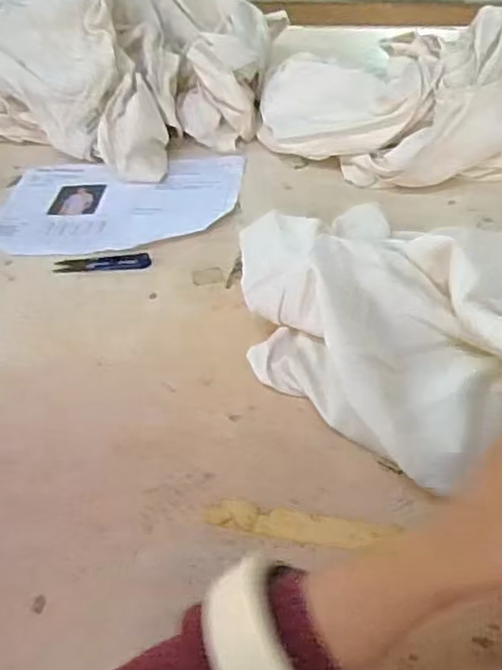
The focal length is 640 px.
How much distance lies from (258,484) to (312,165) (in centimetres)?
46.9

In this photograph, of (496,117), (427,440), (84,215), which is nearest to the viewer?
(427,440)

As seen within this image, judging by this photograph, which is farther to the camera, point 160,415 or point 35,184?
point 35,184

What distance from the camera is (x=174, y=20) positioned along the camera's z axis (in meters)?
0.92

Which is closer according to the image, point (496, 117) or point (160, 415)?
point (160, 415)

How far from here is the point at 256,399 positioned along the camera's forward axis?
0.55 metres

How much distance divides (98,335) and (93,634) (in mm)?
284

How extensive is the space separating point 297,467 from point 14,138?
67.9 cm

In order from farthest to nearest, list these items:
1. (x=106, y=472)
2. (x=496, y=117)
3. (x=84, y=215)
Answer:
(x=84, y=215) → (x=496, y=117) → (x=106, y=472)

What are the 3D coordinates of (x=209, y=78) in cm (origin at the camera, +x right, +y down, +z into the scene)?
(-5.0, -32.8, 83.1)

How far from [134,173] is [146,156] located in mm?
27

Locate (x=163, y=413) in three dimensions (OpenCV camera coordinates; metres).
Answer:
(-0.071, 0.066, 0.551)

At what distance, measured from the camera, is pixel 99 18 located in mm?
825

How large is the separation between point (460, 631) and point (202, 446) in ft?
0.78

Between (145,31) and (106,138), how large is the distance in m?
0.17

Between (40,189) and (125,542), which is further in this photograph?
(40,189)

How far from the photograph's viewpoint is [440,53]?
71.6cm

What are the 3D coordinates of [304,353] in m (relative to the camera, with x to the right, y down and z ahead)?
(0.047, 0.016, 0.547)

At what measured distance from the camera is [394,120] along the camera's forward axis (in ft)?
2.32

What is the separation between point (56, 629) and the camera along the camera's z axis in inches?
17.24

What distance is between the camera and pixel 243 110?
0.84 metres

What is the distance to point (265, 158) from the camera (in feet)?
2.80

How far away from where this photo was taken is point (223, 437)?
52.7cm
